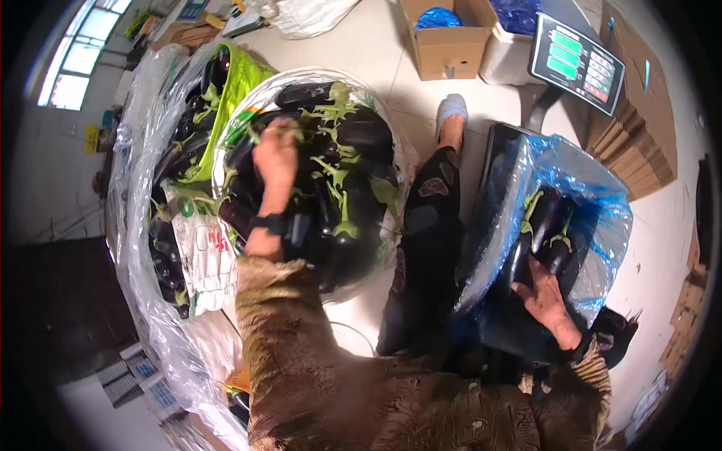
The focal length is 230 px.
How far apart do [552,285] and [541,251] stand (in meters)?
0.129

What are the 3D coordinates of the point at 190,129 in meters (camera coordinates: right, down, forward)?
(-0.643, -0.313, 0.647)

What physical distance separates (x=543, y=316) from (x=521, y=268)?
119mm

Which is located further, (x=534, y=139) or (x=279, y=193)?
(x=279, y=193)

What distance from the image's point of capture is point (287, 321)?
0.924 feet

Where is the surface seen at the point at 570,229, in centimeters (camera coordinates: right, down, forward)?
(44.7, 3.6, 34.5)

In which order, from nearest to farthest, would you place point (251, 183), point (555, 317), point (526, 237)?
point (555, 317)
point (526, 237)
point (251, 183)

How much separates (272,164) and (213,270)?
0.571m

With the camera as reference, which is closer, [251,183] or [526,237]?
[526,237]

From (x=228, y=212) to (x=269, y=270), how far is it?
24.1 centimetres

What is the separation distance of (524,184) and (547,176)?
0.078 m

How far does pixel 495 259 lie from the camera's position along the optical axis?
0.308 meters

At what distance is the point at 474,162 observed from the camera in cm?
62.1

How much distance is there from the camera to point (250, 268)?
0.994 ft

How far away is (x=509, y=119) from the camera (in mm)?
580

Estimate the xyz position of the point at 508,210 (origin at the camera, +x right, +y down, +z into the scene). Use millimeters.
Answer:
(206, -3, 280)

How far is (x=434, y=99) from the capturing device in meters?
0.647

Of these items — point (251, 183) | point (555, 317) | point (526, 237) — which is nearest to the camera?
point (555, 317)

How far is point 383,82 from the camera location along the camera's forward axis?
69.8 cm

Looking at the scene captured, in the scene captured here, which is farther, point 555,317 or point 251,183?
point 251,183

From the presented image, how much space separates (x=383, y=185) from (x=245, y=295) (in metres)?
0.283

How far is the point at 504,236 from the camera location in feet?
0.986

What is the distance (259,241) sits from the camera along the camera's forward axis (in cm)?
32.6
